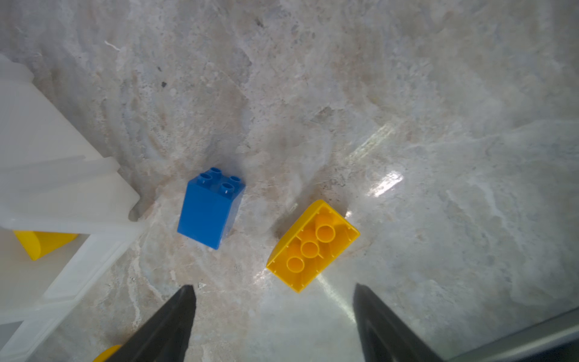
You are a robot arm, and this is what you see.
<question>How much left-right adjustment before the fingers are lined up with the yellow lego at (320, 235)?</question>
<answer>2.8 cm to the right.</answer>
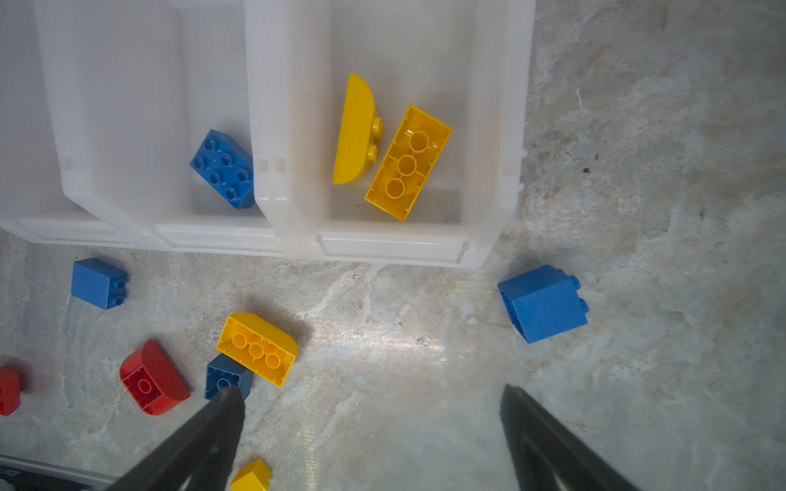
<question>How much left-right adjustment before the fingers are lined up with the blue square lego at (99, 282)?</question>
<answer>25.1 cm to the left.</answer>
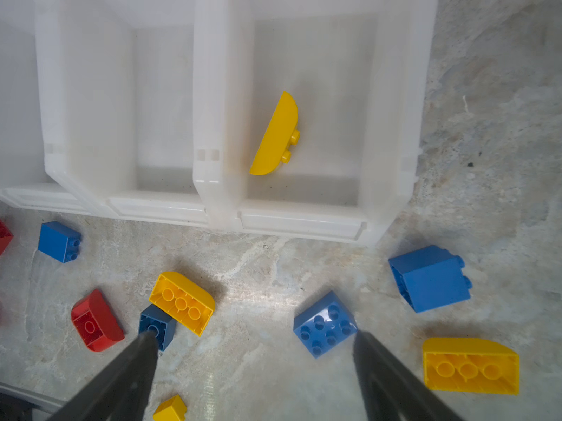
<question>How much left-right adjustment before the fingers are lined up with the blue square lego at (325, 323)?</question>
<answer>5.7 cm to the right.</answer>
